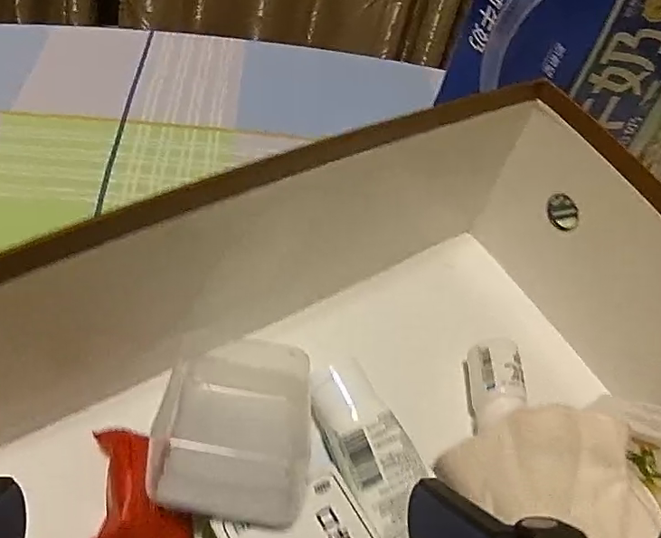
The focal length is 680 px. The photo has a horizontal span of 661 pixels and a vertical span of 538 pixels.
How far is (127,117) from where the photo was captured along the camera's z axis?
1.348ft

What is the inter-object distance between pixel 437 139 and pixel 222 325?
0.127 m

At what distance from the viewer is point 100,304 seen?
228 millimetres

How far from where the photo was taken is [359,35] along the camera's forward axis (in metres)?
1.485

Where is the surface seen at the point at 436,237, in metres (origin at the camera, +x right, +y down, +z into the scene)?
(0.061, -0.018, 0.388)

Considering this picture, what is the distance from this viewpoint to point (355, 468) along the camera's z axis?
0.275m

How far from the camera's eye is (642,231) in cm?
31.5

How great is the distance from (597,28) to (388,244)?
15.9cm

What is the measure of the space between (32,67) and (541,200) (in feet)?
1.121

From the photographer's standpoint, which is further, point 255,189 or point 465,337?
point 465,337

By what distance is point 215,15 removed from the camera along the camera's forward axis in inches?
55.25

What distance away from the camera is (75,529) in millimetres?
243

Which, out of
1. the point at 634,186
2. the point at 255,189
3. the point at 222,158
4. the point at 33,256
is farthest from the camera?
the point at 222,158

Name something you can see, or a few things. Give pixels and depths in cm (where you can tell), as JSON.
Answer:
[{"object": "clear plastic case", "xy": [229, 441]}, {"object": "brown-rimmed white box", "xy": [145, 293], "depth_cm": 24.0}, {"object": "cream cloth", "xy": [552, 463], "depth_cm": 26.0}, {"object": "small white pill bottle", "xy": [495, 377], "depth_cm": 33.4}, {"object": "red sachet", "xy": [134, 519], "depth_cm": 23.3}]

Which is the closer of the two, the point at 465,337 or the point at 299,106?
the point at 465,337

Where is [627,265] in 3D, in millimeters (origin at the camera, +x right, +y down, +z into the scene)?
(155, -4, 329)

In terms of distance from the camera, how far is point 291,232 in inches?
10.91

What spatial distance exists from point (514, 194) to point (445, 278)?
0.063 metres
